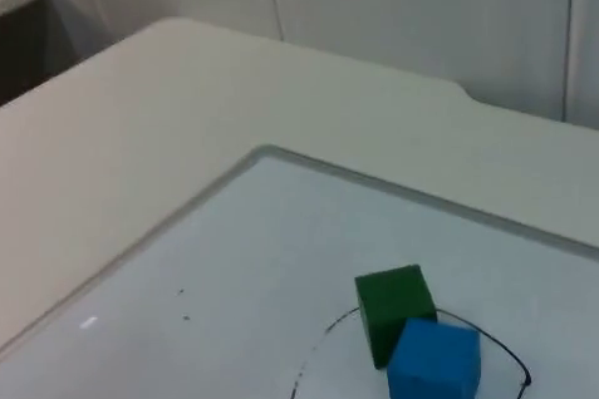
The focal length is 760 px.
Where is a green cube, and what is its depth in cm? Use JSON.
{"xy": [393, 296], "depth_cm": 53.1}
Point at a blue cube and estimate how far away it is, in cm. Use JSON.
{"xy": [435, 367], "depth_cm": 48.0}
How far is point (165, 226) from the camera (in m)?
0.717
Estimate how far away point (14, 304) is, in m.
0.658
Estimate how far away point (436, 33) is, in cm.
85.4
